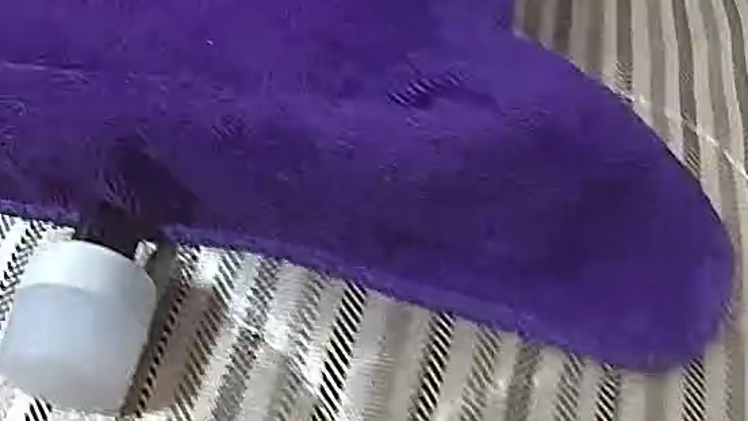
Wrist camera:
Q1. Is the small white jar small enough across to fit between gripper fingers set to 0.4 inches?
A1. No

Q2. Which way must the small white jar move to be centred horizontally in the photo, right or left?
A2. right

